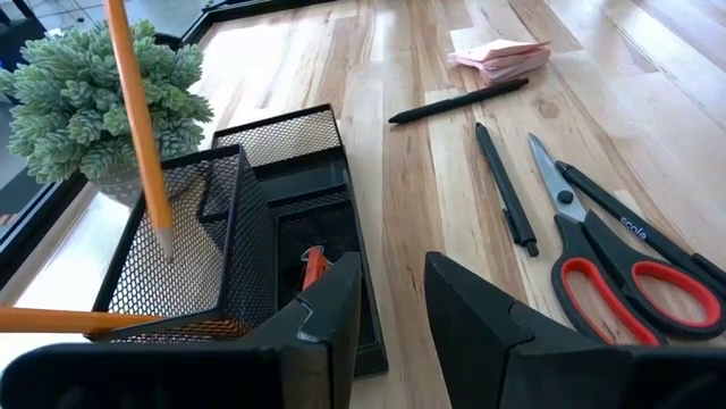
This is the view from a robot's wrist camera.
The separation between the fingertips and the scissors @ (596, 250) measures 7.0 inches.
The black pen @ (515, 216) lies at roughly 9.9 inches from the camera.
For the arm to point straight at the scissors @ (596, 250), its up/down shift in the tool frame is 1.9 inches down.
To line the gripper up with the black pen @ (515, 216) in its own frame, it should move 3.6 inches to the right and 1.4 inches down.
